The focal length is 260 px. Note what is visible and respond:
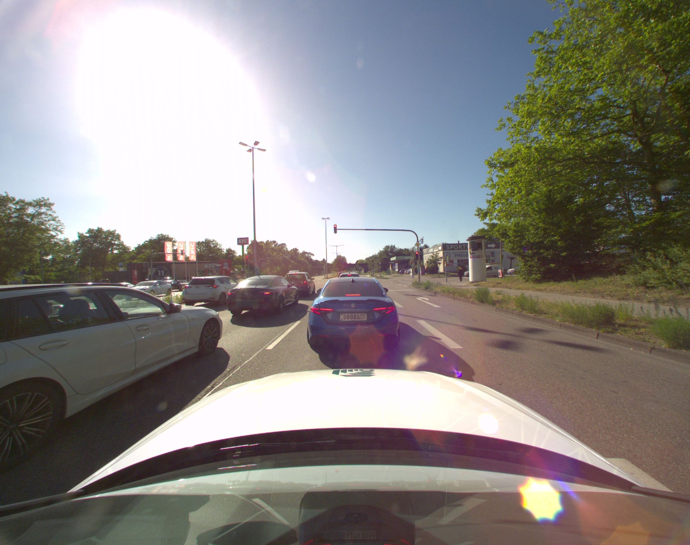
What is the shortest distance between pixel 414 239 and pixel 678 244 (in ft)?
54.8

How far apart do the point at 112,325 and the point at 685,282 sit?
15057 millimetres

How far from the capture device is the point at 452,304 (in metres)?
12.0

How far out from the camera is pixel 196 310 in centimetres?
465

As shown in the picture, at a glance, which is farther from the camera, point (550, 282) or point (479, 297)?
point (550, 282)

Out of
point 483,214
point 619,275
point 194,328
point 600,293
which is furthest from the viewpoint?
point 483,214

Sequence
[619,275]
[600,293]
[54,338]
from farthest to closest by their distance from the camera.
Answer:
[619,275], [600,293], [54,338]

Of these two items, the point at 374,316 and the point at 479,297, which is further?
the point at 479,297

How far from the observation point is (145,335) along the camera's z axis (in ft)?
11.1

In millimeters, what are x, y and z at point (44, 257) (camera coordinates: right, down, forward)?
(-25936, -1133, 21951)

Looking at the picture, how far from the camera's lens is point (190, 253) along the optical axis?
53775 millimetres

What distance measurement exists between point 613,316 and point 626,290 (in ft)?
16.3

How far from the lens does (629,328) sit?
552cm

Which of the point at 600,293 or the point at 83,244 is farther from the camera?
the point at 83,244

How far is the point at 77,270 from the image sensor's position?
7212cm

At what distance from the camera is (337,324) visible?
463cm

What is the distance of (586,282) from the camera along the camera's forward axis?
481 inches

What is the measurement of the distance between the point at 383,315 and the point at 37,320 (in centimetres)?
478

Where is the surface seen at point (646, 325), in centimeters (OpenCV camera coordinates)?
(541, 98, 471)

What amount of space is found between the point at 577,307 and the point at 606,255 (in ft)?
35.0

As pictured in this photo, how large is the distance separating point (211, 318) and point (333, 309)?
2.47 m

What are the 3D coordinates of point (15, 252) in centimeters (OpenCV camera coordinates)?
(-2528, -138, 1952)

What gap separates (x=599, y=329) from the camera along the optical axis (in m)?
5.85
